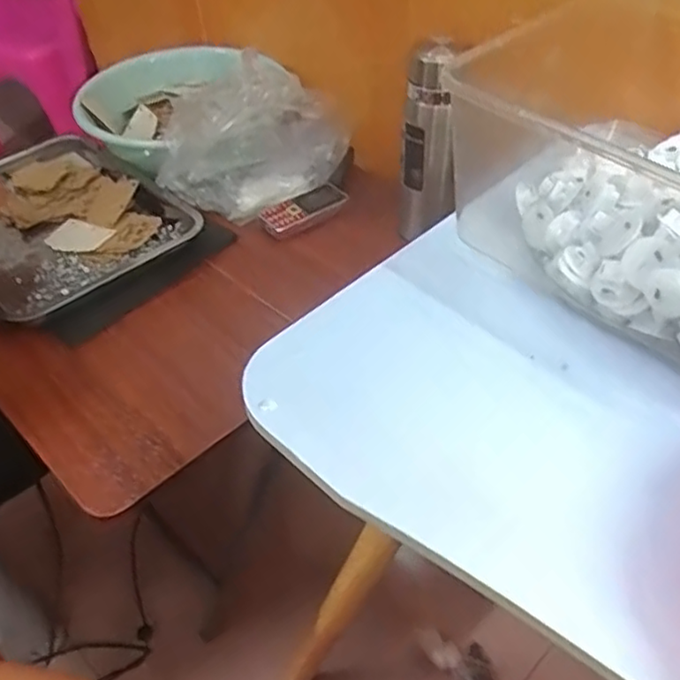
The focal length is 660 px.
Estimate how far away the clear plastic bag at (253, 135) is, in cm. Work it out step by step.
Edges: (164, 187), (296, 75)
Real span parallel to the image plane ~ 22.7 cm
Span in the image = sqrt((296 - 164)**2 + (187 - 75)**2) = 173 px
Depth = focal length * real span / span in the image = 660 * 22.7 / 173 = 86.6 cm
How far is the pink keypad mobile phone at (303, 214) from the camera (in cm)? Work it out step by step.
Edges: (264, 228), (347, 193)
Real span parallel to the image plane ~ 12.4 cm
Span in the image = sqrt((347 - 264)**2 + (228 - 193)**2) = 90 px
Depth = focal length * real span / span in the image = 660 * 12.4 / 90 = 90.9 cm
